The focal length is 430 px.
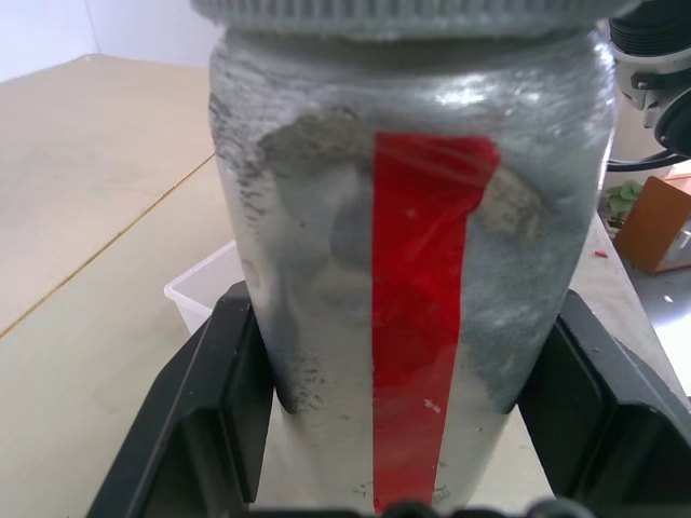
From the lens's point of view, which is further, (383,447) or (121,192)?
(121,192)

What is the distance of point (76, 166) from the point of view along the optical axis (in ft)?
1.276

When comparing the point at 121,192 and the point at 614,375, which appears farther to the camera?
the point at 121,192

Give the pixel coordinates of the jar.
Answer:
[405,271]

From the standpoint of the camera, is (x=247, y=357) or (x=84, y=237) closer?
(x=247, y=357)

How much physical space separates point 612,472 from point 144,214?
1.116 feet

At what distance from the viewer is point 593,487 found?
0.065 metres

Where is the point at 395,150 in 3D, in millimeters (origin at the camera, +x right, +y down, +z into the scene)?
(7, -15, 56)

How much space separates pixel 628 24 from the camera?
8.36 inches

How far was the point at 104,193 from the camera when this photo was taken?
35.3cm

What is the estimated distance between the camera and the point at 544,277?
0.190 ft

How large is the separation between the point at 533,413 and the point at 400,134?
56 millimetres

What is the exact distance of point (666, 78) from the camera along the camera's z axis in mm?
225

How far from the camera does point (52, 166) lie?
1.271 feet

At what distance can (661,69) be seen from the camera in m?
0.221

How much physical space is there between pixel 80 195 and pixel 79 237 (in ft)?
0.213

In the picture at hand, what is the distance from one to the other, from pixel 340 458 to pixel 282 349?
1.08 inches

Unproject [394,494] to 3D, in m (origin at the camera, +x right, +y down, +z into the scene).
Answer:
(0.010, 0.047, 0.086)
